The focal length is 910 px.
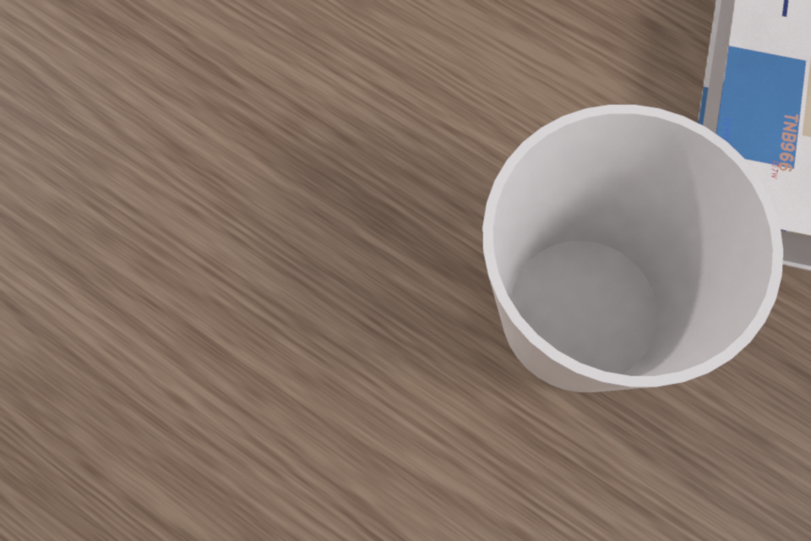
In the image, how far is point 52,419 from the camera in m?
0.34

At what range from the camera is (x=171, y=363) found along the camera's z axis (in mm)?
343

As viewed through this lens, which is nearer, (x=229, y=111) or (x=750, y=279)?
(x=750, y=279)

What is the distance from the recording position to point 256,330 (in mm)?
347

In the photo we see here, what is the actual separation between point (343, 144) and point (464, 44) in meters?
0.07

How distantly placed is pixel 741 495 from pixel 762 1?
18.7 centimetres

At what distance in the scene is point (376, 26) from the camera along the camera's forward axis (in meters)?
0.39

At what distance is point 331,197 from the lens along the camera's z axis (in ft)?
1.19

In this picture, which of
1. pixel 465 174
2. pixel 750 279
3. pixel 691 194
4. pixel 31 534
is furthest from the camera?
pixel 465 174

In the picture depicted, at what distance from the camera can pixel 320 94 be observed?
37.7 cm

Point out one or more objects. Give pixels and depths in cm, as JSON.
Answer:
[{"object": "cup", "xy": [629, 250], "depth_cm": 34.5}]

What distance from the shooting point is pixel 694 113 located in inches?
14.66

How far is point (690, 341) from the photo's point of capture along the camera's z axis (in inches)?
11.74

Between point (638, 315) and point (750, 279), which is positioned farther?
point (638, 315)

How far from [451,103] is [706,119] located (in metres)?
0.10

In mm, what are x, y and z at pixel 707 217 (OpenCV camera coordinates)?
(99, -17, 298)

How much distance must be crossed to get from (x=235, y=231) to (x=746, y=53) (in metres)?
0.21

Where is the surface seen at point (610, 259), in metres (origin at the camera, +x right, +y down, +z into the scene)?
(0.079, -0.004, 0.350)
